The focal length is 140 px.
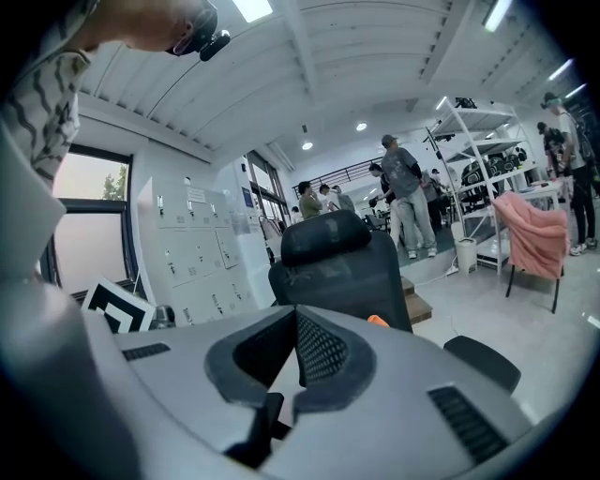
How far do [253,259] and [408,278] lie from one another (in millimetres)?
2035

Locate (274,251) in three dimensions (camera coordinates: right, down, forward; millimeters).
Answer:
(-406, 227, 2351)

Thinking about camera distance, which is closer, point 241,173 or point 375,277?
point 375,277

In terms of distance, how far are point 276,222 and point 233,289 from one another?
2.258 m

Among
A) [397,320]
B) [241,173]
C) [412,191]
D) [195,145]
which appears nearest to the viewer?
[397,320]

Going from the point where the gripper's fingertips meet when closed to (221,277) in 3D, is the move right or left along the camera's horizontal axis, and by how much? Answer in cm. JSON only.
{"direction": "left", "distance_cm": 73.7}

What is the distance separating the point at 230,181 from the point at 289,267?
8.563 feet

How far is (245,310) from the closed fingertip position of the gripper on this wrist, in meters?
1.582

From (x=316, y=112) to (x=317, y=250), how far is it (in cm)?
212.2

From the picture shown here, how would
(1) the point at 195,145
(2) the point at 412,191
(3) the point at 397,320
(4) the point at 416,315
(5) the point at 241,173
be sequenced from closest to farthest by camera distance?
(3) the point at 397,320
(4) the point at 416,315
(2) the point at 412,191
(1) the point at 195,145
(5) the point at 241,173

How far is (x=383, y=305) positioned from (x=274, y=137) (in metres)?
2.332

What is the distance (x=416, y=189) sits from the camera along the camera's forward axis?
4.557 ft

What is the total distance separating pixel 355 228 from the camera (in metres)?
0.491

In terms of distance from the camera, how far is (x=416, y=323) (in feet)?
3.088

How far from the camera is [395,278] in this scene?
456 mm

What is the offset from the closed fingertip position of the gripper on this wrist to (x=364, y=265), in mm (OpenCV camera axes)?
(258, 52, 401)

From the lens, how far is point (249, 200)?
2.968m

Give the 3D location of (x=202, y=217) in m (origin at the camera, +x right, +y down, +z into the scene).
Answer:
(-0.929, -0.197, 1.225)

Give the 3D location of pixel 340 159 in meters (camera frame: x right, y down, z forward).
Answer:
(1.397, -2.589, 4.235)

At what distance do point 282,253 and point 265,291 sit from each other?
143.1 centimetres

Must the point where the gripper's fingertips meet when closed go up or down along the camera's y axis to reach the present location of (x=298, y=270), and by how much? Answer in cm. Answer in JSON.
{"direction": "down", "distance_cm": 7.6}

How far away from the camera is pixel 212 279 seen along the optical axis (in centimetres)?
114.7

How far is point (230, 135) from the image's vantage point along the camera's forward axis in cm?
180.5

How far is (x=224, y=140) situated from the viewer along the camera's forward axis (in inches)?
73.00

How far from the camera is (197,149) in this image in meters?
1.686

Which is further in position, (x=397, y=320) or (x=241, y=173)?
(x=241, y=173)

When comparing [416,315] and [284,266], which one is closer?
[284,266]
